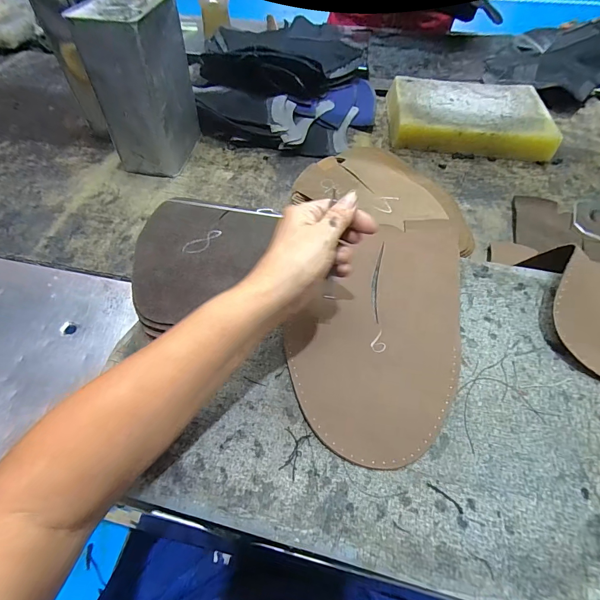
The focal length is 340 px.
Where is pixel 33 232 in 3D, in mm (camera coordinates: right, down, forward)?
(-418, -106, 523)

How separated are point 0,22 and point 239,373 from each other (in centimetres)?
120.2

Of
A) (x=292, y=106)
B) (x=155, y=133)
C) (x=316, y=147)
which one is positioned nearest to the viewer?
(x=155, y=133)

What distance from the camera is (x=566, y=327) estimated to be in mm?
319

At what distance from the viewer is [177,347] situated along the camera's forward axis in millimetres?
218

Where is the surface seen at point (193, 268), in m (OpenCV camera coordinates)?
(-0.111, -0.032, 0.355)

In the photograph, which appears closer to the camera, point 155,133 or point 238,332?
point 238,332

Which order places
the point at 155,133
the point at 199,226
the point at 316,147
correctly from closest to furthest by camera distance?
the point at 199,226 → the point at 155,133 → the point at 316,147

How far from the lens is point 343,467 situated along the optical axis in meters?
0.270

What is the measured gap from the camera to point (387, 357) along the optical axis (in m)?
0.320

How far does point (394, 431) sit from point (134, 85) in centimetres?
55.0

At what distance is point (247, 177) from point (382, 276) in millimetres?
367

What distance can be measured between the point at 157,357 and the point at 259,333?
0.224ft

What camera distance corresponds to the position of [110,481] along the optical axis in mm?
209

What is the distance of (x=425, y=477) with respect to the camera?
26.5 cm

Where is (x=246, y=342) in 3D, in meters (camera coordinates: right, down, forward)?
(-0.038, 0.030, 0.238)

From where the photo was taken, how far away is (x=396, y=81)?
75.5 cm

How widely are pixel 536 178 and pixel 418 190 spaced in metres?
0.274

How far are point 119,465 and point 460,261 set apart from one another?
36.2 centimetres

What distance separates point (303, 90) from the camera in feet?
2.348

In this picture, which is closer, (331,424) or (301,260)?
(301,260)

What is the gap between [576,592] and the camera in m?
0.226

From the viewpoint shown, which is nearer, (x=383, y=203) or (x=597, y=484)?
(x=597, y=484)
